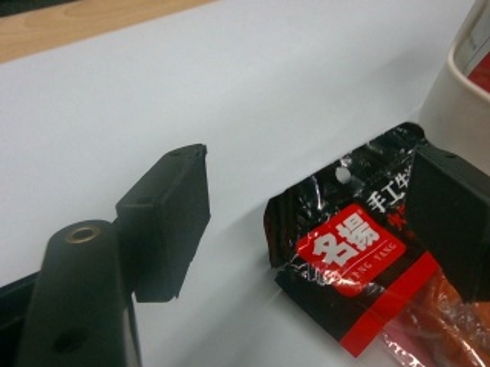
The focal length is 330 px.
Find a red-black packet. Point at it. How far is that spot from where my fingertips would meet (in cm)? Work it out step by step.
Where the fingertips would meet: at (302, 169), depth ≈ 10.8 cm
Red-black packet: at (351, 260), depth ≈ 13.4 cm
Forward = object depth - fingertip depth = 13.4 - 10.8 = 2.6 cm
Right of the fingertips ≈ 2.1 cm
Down from the fingertips ≈ 3.6 cm
Distance = √(forward² + right² + down²) = √(2.6² + 2.1² + 3.6²) = 4.9 cm
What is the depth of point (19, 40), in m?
0.207
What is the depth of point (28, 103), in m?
0.170
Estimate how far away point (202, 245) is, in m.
0.143
